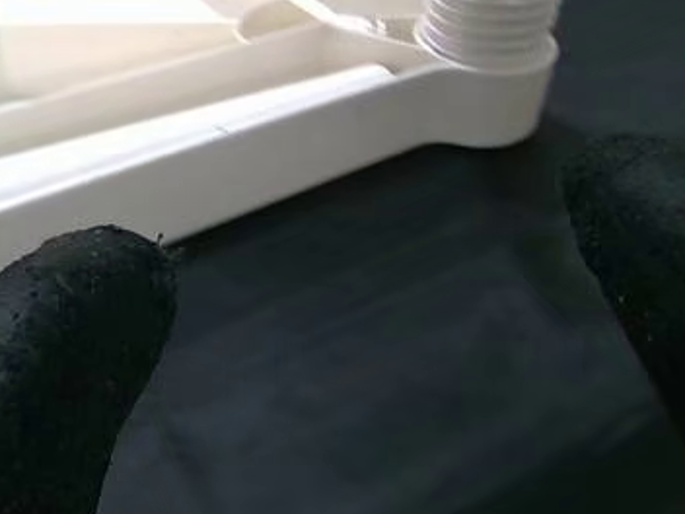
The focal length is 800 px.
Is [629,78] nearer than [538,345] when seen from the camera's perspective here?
No

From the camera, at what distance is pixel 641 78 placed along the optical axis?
31.3cm

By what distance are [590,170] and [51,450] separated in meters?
0.07

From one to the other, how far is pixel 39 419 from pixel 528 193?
20.9 cm

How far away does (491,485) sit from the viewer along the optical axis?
0.617 feet

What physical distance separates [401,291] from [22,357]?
0.534 ft

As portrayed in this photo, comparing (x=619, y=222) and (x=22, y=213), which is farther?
(x=22, y=213)

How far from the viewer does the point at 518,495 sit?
189 mm

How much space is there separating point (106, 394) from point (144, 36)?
8.63 inches

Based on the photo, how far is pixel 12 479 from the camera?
6.5 cm

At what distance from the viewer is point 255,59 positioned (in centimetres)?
26.3

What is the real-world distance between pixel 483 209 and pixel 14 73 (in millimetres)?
172

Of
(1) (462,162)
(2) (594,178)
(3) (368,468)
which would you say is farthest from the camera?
(1) (462,162)

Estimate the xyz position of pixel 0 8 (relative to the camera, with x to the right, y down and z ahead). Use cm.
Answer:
(-15.3, -11.1, 34.5)

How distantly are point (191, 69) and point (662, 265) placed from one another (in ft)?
0.66

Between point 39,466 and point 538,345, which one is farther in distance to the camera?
point 538,345

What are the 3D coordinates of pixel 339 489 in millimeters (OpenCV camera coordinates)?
(-1, 52, 183)

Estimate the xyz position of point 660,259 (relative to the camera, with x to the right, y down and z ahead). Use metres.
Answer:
(0.032, 0.000, 0.080)

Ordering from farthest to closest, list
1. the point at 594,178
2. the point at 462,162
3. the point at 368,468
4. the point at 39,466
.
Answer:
the point at 462,162
the point at 368,468
the point at 594,178
the point at 39,466

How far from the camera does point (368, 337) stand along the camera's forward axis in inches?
8.39

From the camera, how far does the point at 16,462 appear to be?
66 millimetres

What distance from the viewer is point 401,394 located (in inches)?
7.88

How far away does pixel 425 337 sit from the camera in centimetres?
21.4
